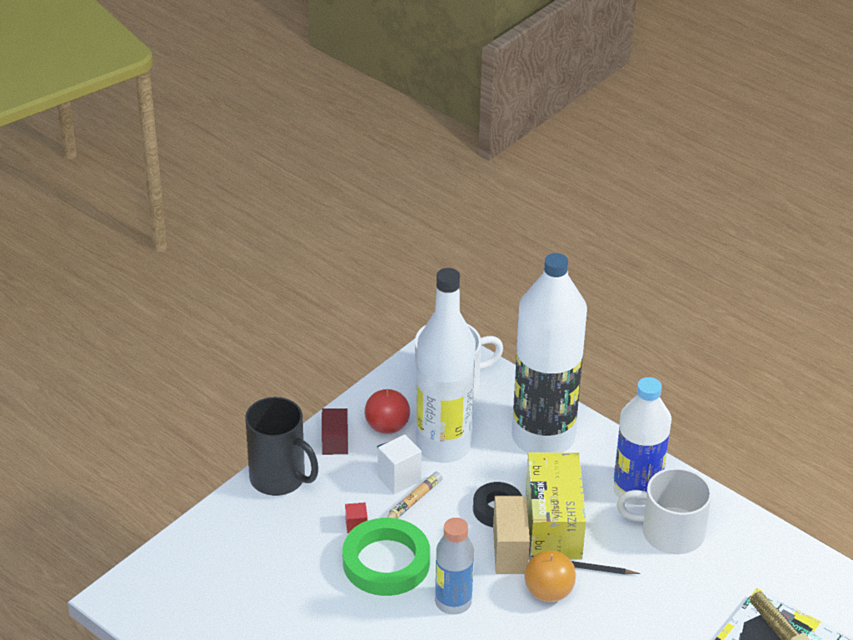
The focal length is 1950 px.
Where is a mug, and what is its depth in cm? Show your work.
Pixel: (672, 510)
Edges: (645, 536), (704, 478)
Apparent size = √((704 - 645)² + (536 - 478)²) = 83 px
Real size ≈ 10.7 cm
Depth = focal length · real size / apparent size = 1950 · 10.7 / 83 = 251.4 cm
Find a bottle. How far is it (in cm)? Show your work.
Pixel: (454, 568)
Edges: (435, 565), (473, 566)
Apparent size = √((473 - 435)² + (566 - 565)²) = 38 px
Real size ≈ 4.6 cm
Depth = focal length · real size / apparent size = 1950 · 4.6 / 38 = 236.1 cm
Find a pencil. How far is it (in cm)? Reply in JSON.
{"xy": [603, 568], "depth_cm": 250.0}
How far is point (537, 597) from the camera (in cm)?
244.5
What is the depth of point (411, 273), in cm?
388.8
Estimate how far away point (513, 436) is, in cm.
267.9
